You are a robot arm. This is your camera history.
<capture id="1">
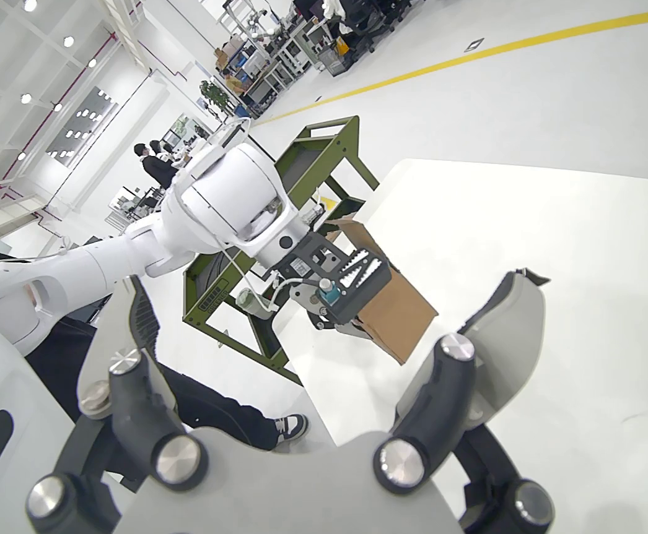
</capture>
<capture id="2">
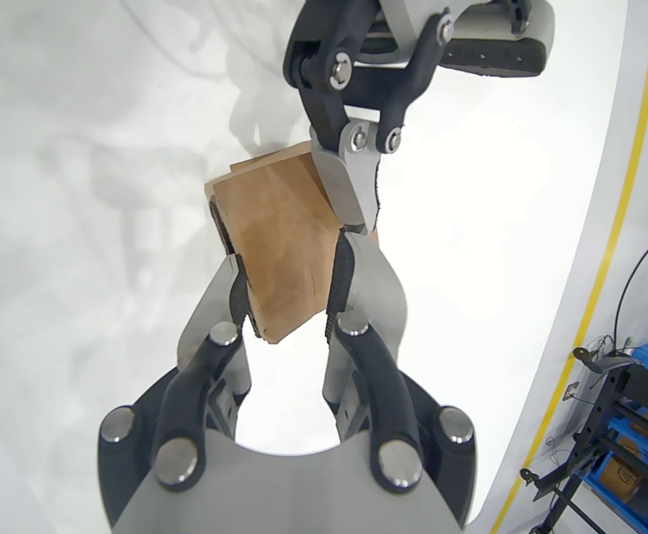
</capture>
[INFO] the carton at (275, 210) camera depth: 0.13 m
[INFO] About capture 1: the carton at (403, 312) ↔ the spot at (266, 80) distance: 6.53 m
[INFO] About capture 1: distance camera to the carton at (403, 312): 0.37 m
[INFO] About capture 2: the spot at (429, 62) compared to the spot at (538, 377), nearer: the spot at (429, 62)
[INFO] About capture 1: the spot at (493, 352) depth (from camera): 0.09 m
